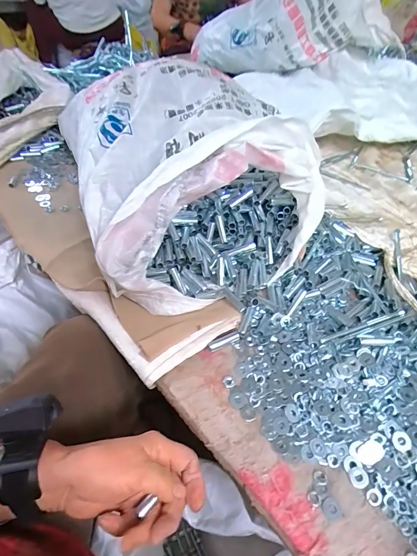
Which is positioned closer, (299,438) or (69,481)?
(69,481)

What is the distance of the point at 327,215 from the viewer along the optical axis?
629mm

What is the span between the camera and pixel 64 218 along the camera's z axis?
0.582 metres

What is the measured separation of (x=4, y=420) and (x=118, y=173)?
33.3cm

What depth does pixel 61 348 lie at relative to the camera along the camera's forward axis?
43.4 centimetres

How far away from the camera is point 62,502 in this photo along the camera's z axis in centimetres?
29.4

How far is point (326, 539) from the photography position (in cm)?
30.3

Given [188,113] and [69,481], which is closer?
[69,481]

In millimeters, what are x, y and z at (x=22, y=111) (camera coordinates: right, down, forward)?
(-388, -347, 697)

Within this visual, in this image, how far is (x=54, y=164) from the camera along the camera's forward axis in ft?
2.344

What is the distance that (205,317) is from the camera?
45.5cm

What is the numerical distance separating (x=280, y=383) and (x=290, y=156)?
0.309 metres

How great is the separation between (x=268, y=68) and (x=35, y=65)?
24.73 inches

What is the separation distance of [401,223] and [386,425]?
18.01 inches

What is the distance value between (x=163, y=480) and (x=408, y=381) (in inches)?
11.68

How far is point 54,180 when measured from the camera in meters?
0.663

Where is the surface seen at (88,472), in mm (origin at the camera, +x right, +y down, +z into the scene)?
(-105, 171, 292)

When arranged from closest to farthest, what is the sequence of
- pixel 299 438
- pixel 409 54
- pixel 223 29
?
pixel 299 438, pixel 223 29, pixel 409 54

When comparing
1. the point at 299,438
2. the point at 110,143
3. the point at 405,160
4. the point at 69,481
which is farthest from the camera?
the point at 405,160

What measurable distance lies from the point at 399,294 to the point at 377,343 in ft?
0.436

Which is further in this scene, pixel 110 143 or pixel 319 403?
pixel 110 143

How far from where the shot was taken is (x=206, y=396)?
15.44 inches

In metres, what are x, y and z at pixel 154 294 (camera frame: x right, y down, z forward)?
(-0.073, 0.022, 0.447)
